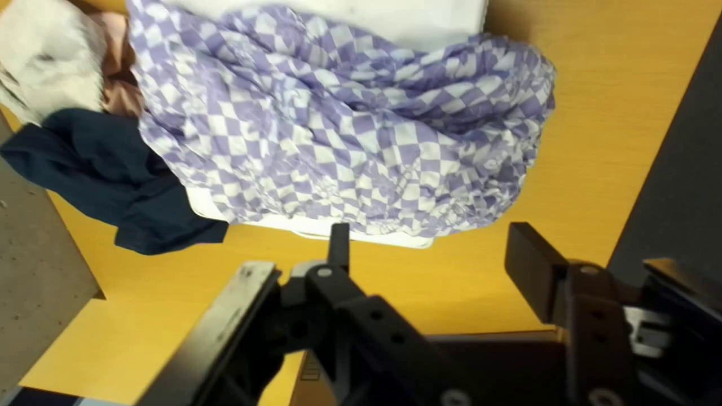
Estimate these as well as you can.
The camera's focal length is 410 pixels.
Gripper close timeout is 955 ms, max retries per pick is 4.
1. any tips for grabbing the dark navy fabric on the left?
Pinch a raised fold and lift slowly so it doesn't drag the neighbouring fabric along.
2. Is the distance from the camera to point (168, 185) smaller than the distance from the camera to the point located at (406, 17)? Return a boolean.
false
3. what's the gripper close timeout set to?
The gripper close timeout is 955 ms.
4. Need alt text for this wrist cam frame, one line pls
A black gripper hovers over a yellow surface with a crumpled patterned cloth on a white board and more fabric to the left.
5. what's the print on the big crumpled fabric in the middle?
Purple and white checks
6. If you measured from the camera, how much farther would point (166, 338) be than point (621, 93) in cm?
about 46.8 cm
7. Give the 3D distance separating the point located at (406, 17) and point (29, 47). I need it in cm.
about 44.0 cm
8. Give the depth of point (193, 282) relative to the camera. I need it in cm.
about 79.2 cm
